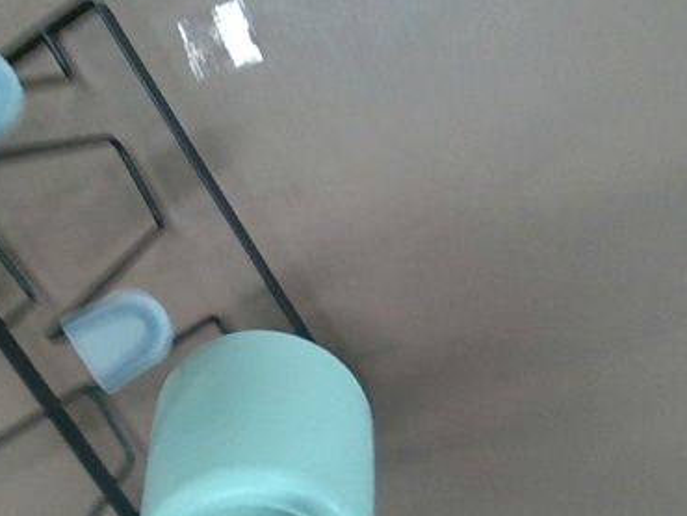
How far off is the mint green cup located at 259,503 from whoever took this picture? No need to be exact.
Answer: Roughly 17 cm
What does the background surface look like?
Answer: It is a plain, smooth, grayish-brown surface.
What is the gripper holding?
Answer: No gripper fingers are clearly visible, so it's not clear whether it's holding anything.
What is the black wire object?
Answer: A black wire rack
Tell me the distance from the viewpoint to the surface at 192,205. No need to be exact.
Answer: Roughly 32 cm
Please give distance of the surface at 556,249 from the mint green cup located at 259,503. No need to be exact.
Answer: Roughly 19 cm
